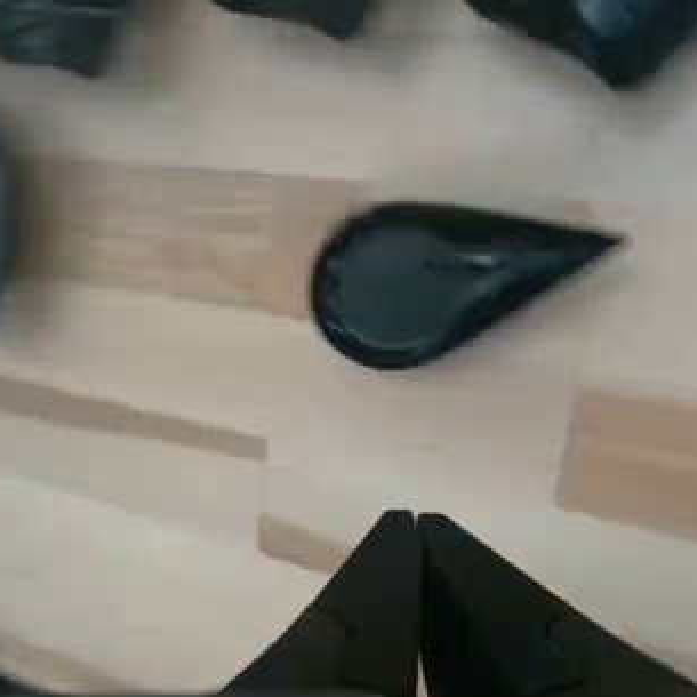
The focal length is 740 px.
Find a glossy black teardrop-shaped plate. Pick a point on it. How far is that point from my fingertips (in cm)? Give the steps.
Where the fingertips would meet: at (418, 541), depth: about 10.9 cm
Glossy black teardrop-shaped plate: at (442, 275), depth: about 22.8 cm
Ahead = object depth - fingertip depth = 22.8 - 10.9 = 11.9 cm
Right of the fingertips: about 1.9 cm
Down from the fingertips: about -6.1 cm
Straight-line distance = sqrt(ahead^2 + right^2 + down^2) = sqrt(11.9^2 + 1.9^2 + (-6.1)^2) = 13.5 cm
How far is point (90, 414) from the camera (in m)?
0.322
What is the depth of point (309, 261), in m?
0.259
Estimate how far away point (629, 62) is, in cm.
19.3
